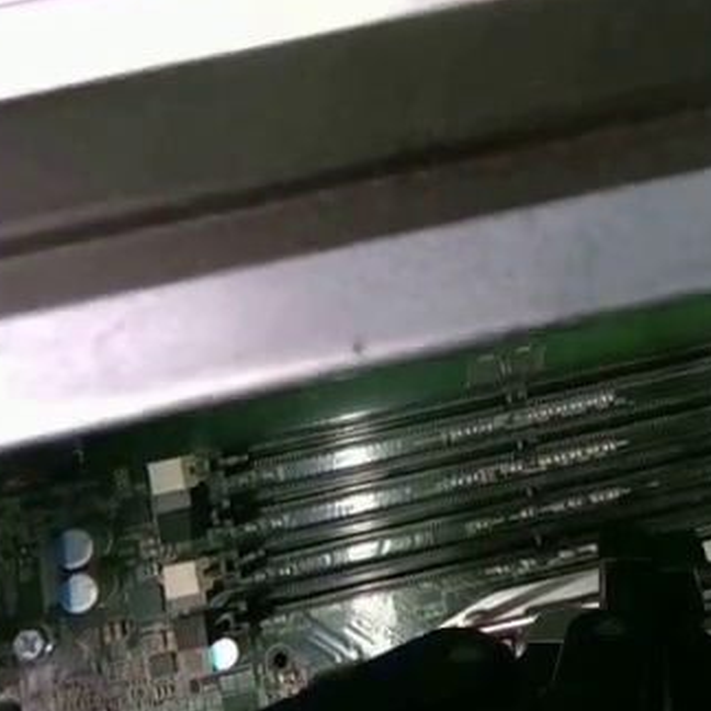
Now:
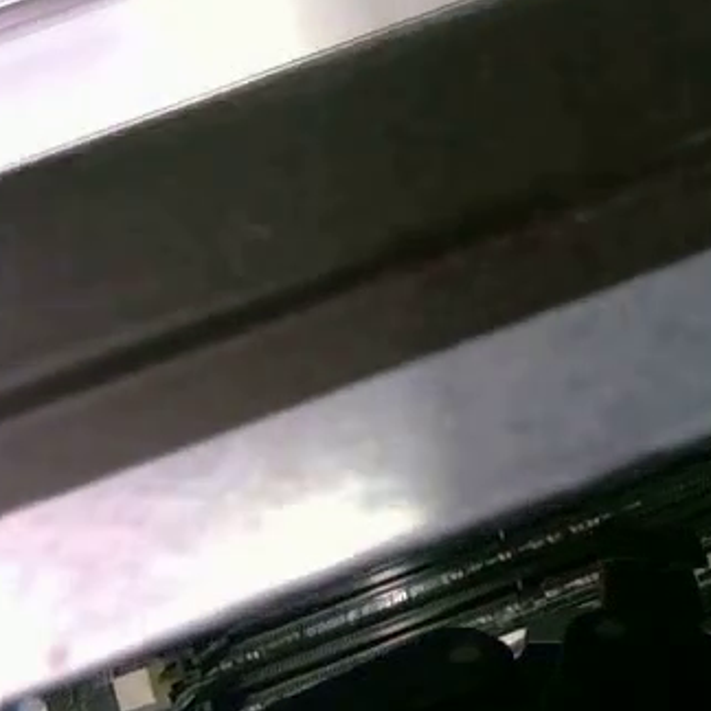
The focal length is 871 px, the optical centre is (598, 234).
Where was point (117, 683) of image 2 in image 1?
[162, 573]
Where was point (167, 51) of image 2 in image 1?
[278, 15]
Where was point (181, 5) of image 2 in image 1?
out of view
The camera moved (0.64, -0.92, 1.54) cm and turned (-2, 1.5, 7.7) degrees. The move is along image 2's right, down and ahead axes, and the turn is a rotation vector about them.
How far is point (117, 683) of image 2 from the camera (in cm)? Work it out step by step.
Same point in image 1: (162, 573)
Lens distortion: too large to triangulate
Depth ≈ 15.6 cm
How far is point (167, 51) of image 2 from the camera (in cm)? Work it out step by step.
Same point in image 1: (278, 15)
Lens distortion: small
Without the rotation = (278, 15) rotated by (2, -1.5, -7.7) degrees = (220, 27)
Shift in x = 220 - 167 = 53 px
Pixels from centre = 220 - 598 = -378 px
Depth = (focal length * move right - pixels from centre * move ahead) / shift = (871 * 0.64 - (-378) * 1.54) / 53 = (557.44 - (-582.12)) / 53 = 1139.56 / 53 = 21.5 cm
